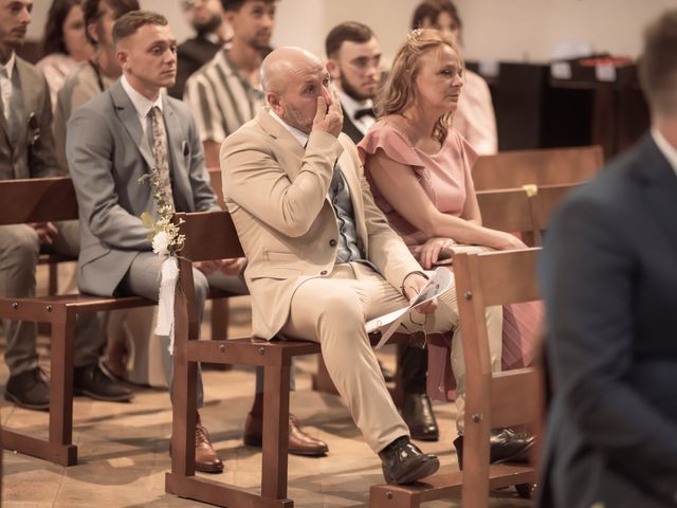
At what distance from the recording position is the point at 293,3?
13515 mm

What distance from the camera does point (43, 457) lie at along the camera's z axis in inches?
255

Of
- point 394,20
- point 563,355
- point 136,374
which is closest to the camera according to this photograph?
point 563,355

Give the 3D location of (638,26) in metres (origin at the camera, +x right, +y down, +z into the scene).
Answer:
(2.30, -1.74, 14.61)

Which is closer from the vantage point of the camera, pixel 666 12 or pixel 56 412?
pixel 666 12

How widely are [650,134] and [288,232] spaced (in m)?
2.98

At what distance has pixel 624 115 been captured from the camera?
539 inches

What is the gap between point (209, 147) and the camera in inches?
340

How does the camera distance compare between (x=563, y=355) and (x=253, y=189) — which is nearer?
(x=563, y=355)

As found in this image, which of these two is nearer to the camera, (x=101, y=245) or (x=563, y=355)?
(x=563, y=355)

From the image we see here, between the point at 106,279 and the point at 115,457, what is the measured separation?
62 centimetres

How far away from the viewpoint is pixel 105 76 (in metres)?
8.05

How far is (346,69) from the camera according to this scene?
8.42 metres

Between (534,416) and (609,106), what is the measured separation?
8727mm

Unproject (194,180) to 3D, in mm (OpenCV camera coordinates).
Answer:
(-550, -280, 7250)

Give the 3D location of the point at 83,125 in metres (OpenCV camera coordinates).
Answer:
(-0.92, -0.46, 6.82)

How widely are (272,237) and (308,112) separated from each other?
434 millimetres

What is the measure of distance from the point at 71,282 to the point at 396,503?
4466mm

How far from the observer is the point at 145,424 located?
23.7 ft

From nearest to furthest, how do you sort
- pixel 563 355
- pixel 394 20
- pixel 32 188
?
1. pixel 563 355
2. pixel 32 188
3. pixel 394 20

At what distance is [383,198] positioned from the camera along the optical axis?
262 inches

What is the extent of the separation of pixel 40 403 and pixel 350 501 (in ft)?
6.18

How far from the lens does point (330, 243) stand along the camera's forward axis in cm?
603
